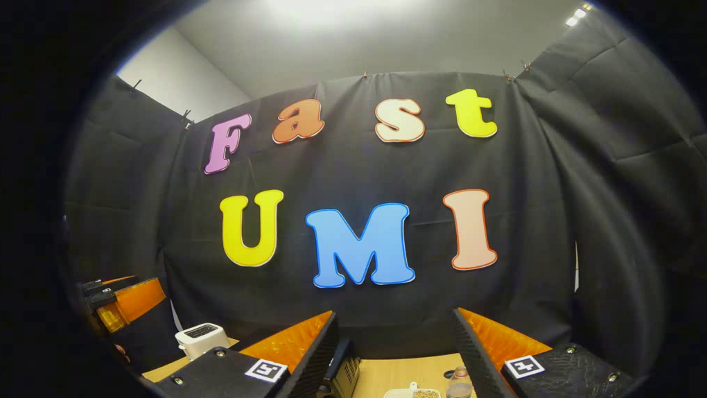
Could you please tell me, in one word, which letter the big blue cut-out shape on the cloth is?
M
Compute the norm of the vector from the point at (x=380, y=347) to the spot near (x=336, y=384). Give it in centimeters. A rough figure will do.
32 cm.
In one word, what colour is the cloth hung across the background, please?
Black
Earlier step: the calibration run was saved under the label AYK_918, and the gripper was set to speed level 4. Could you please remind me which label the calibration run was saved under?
Label AYK_918
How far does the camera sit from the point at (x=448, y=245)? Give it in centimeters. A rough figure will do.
66 cm.
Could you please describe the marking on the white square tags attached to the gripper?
Each white tag carries a black square marker pattern, like a fiducial code.
